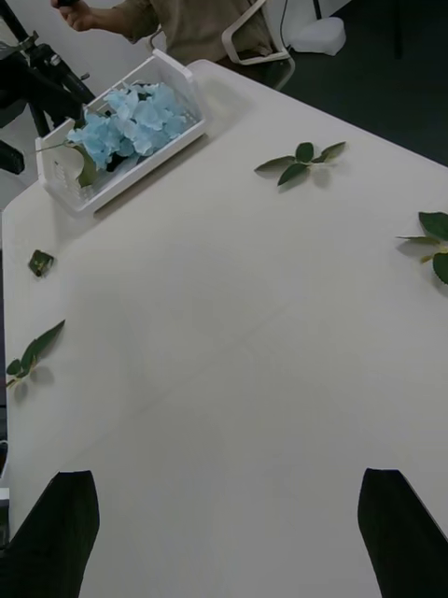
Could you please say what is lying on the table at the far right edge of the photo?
A sprig of green leaves
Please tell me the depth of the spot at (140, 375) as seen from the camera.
approximately 19.9 inches
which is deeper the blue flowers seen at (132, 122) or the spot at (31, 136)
the spot at (31, 136)
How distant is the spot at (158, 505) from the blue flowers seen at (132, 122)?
approximately 26.7 inches
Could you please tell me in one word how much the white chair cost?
Unknown
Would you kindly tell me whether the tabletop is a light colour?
Yes, the tabletop is a light, whitish colour.
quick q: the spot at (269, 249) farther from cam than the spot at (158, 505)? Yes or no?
yes
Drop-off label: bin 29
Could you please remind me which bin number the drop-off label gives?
The drop-off label gives bin 29.
